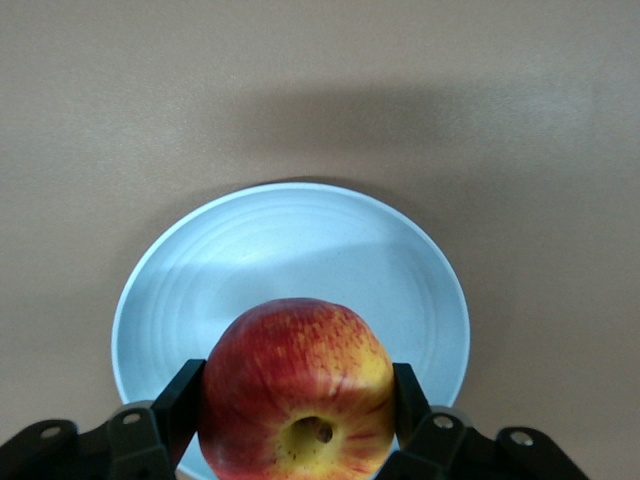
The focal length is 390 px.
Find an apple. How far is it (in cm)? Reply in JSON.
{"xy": [296, 400], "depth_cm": 11.7}
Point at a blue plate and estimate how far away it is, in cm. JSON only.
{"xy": [276, 240], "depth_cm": 22.1}
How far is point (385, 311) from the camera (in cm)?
23.9
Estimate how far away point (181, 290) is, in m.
0.222
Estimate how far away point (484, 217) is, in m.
0.236
